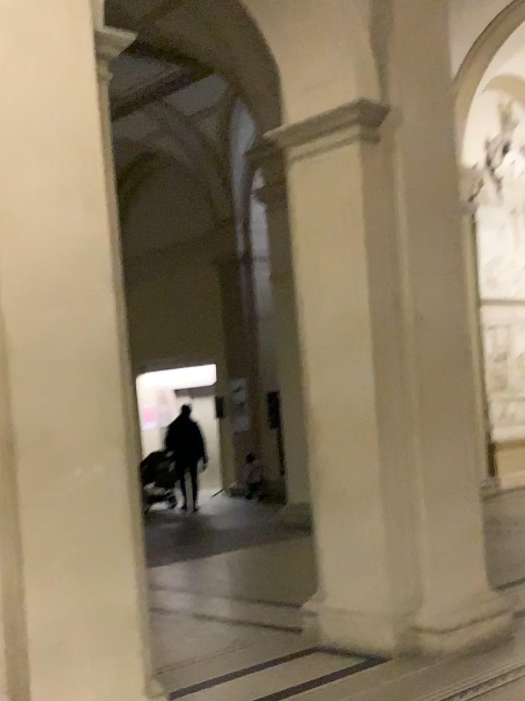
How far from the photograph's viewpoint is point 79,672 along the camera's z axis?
12.4ft

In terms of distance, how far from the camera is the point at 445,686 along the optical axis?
4.60 m

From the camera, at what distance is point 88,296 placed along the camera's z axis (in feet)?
13.2

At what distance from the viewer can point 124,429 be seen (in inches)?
160

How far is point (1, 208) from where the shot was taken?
150 inches

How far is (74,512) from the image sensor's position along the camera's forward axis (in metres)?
3.88

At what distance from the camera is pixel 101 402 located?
399 centimetres

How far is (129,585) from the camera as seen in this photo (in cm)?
398
